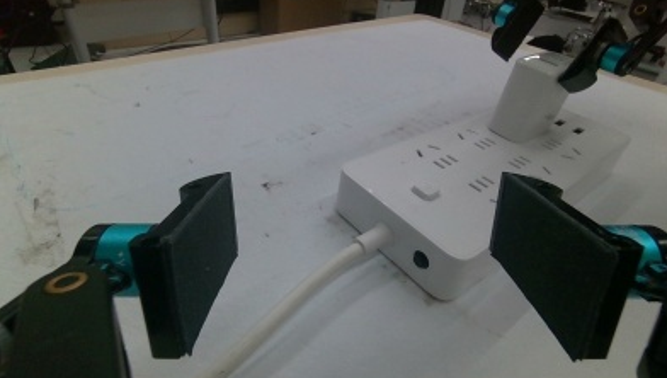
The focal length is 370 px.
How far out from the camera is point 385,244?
0.18 metres

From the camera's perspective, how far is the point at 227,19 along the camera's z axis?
2570 millimetres

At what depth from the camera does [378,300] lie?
0.565 ft

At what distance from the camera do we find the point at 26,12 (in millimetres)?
1982

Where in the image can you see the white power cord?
(302, 298)

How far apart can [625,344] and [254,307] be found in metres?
0.17

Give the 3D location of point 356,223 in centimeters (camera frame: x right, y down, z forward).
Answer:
(1.3, 1.9, 20.5)

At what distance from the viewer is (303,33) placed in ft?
1.68

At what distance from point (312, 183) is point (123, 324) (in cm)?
13.0

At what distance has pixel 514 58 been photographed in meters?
0.51

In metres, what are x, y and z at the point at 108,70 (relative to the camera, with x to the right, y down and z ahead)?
(-0.217, -0.114, 0.353)

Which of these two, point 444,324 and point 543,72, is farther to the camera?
point 543,72

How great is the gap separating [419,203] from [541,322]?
78mm

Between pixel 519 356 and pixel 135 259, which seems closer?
pixel 135 259

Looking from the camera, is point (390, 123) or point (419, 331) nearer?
point (419, 331)

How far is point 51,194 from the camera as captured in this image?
20.9cm

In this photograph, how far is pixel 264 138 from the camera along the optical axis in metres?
0.28

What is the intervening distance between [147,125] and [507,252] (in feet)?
0.88
